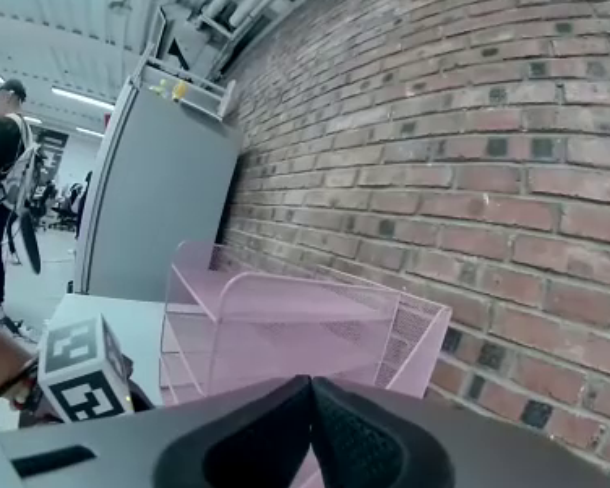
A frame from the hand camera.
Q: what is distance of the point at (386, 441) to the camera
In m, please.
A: ~0.058 m
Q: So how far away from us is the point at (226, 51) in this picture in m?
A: ~1.757 m
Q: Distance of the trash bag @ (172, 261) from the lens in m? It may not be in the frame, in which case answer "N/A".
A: N/A
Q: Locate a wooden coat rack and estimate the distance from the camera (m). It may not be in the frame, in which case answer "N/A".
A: N/A
